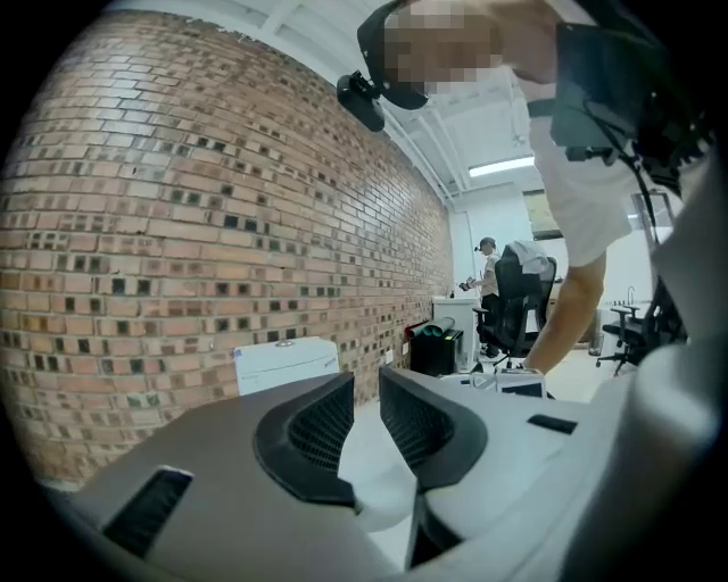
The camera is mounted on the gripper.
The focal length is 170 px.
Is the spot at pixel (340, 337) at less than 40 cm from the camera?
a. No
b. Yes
a
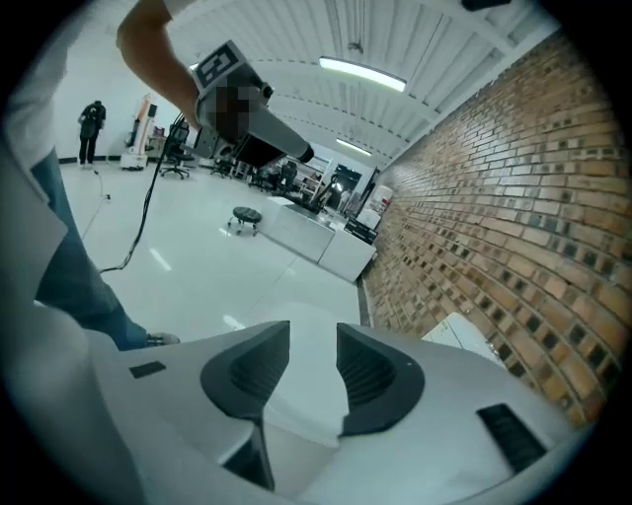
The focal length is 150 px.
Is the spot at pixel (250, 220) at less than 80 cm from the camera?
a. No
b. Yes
a
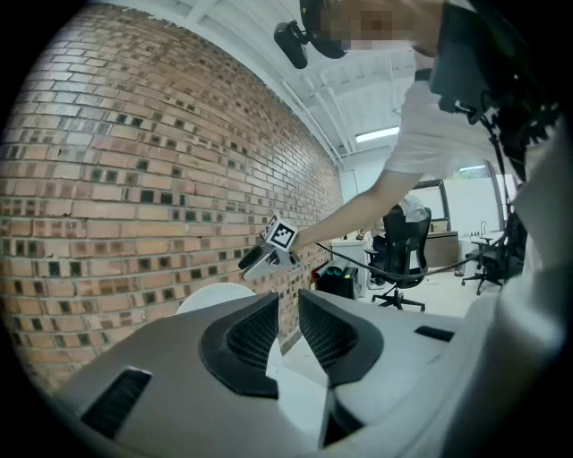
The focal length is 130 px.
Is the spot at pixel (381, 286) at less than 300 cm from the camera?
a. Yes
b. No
a
